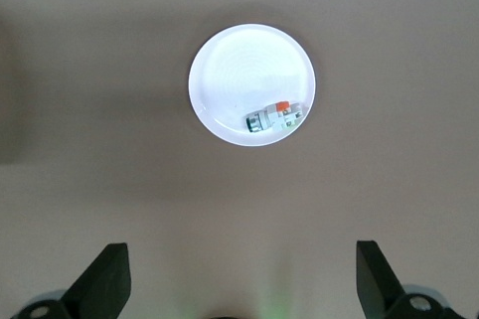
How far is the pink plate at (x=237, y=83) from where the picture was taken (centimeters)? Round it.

57 cm

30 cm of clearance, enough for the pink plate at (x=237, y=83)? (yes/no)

yes

